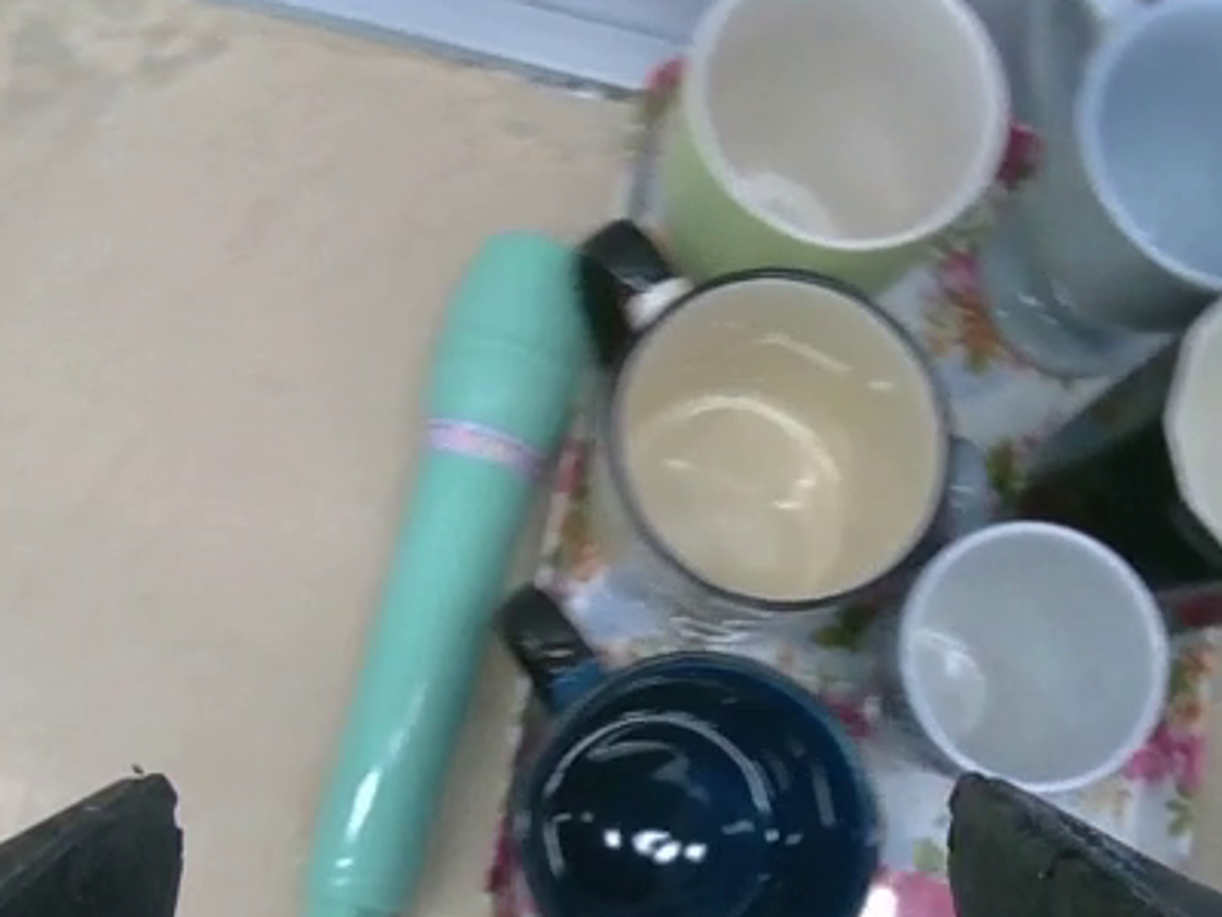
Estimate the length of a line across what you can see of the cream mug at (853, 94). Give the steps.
True size ~ 9.7 cm
Opposite edges: (676, 259), (957, 0)
Apparent size = sqrt((957 - 676)**2 + (259 - 0)**2) = 382 px
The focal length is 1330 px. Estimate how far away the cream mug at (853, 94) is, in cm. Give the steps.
Distance from the camera = focal length * true size / apparent size = 1330 * 9.7 / 382 = 33.8 cm
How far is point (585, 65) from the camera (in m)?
0.438
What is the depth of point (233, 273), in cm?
41.9
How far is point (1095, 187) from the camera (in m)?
0.345
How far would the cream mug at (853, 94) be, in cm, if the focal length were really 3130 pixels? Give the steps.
Distance from the camera = focal length * true size / apparent size = 3130 * 9.7 / 382 = 79.5 cm
